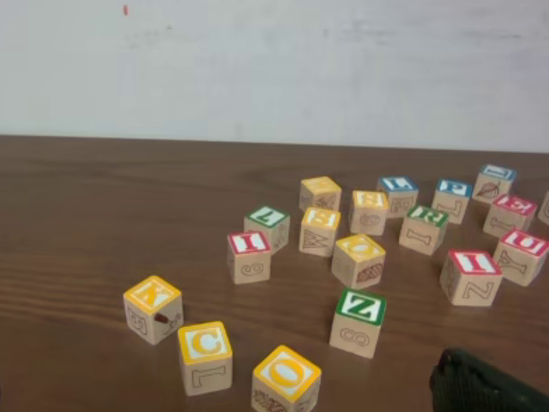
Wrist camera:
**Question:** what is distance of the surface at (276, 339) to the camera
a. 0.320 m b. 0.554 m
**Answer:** a

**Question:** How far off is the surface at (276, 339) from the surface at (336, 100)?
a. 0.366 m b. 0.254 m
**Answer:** a

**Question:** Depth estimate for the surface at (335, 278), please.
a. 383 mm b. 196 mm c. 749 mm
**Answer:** a

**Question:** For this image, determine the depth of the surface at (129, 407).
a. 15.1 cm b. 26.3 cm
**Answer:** b

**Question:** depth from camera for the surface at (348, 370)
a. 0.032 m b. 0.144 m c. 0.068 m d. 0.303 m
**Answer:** d

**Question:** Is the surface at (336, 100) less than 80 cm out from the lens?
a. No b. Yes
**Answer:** b

